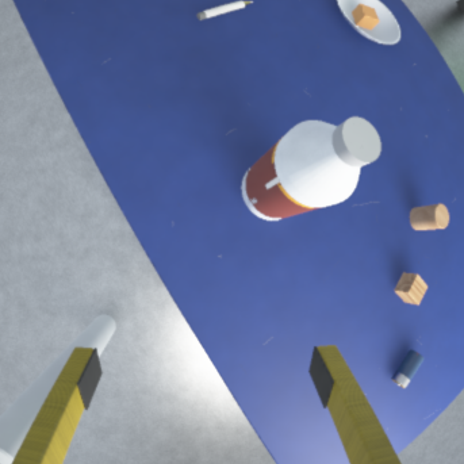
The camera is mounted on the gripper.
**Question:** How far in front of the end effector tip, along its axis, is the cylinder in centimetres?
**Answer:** about 20.1 centimeters

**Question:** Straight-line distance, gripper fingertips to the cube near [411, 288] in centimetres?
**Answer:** about 32.1 centimeters

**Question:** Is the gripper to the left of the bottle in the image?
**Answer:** yes

